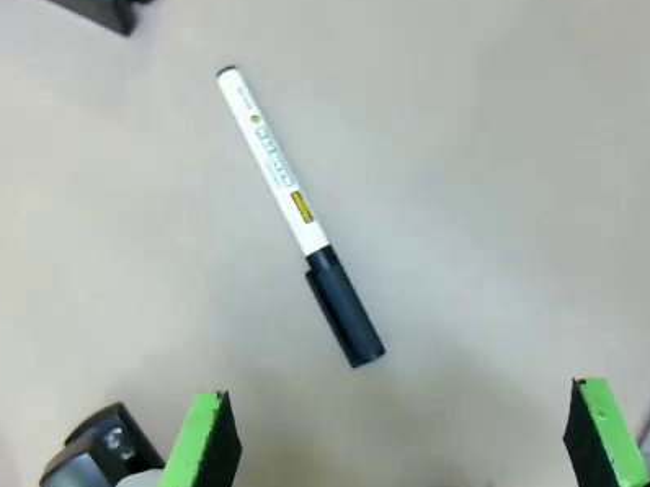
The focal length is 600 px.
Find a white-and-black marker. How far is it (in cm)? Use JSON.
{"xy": [327, 278], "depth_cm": 23.7}
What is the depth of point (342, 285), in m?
0.237
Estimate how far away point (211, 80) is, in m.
0.249
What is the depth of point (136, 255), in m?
0.238
